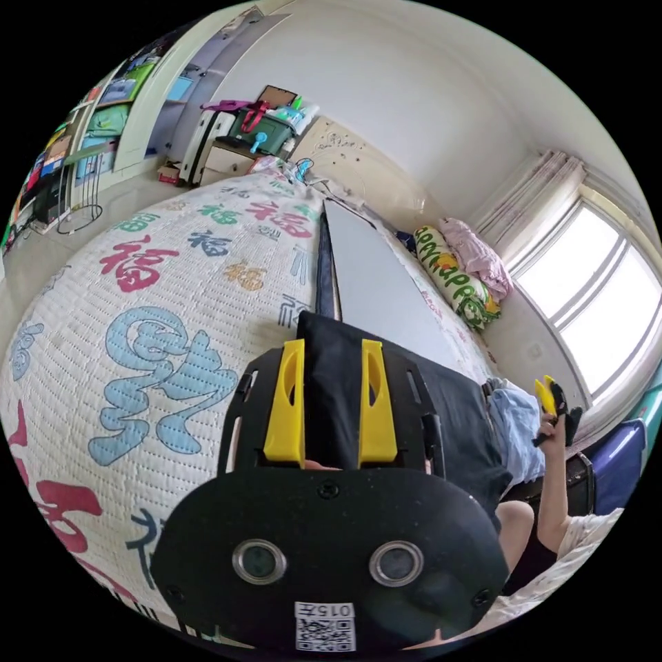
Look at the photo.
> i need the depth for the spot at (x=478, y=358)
The depth is 125.0 centimeters.
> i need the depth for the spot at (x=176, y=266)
The depth is 29.2 centimeters.
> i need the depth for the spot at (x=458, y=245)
The depth is 168.6 centimeters.
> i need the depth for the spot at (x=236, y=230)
The depth is 47.5 centimeters.
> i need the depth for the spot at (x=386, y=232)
The depth is 200.4 centimeters.
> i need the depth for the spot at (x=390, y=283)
The depth is 81.7 centimeters.
